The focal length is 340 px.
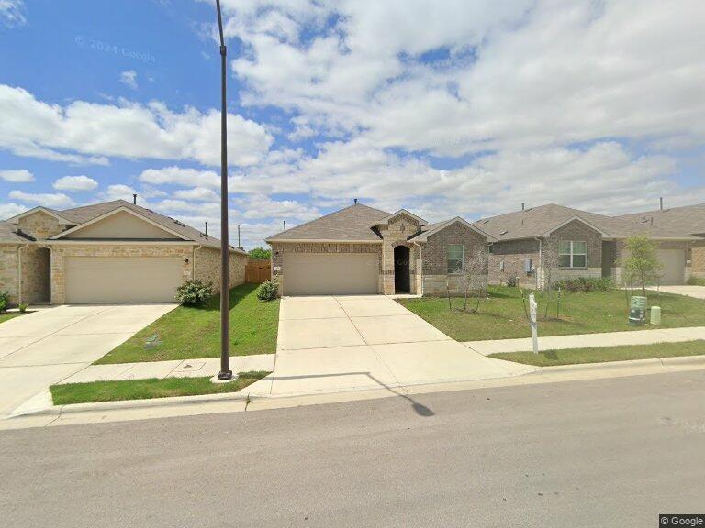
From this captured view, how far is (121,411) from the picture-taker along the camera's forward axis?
577 cm

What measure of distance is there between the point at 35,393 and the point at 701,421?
37.3ft

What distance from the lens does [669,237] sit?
2239 cm

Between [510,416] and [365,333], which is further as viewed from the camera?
[365,333]

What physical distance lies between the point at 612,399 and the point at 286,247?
15.2 meters

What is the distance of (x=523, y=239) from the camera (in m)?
22.3

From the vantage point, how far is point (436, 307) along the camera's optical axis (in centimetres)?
1463

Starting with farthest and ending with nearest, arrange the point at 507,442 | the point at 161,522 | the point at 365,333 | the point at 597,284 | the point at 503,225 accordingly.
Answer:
the point at 503,225 > the point at 597,284 > the point at 365,333 > the point at 507,442 > the point at 161,522

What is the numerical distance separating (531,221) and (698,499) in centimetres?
2319

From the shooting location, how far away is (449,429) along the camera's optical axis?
194 inches

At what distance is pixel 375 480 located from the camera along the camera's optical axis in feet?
12.4

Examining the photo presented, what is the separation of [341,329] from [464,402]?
6130 millimetres

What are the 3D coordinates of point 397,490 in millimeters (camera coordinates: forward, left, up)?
(3586, -475, -2422)

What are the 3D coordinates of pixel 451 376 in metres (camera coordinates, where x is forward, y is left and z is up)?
(7.29, -2.14, -2.43)

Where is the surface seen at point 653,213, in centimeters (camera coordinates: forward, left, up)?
(3156, -2820, 478)

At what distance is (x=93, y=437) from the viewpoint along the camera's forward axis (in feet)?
16.0

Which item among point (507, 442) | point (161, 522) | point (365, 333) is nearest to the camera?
point (161, 522)

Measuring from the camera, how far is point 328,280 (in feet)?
62.2

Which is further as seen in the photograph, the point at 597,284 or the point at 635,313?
the point at 597,284

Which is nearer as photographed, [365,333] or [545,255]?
[365,333]

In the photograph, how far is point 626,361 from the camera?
7941 mm

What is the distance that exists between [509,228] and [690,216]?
16229 mm

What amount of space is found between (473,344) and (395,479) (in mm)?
6707
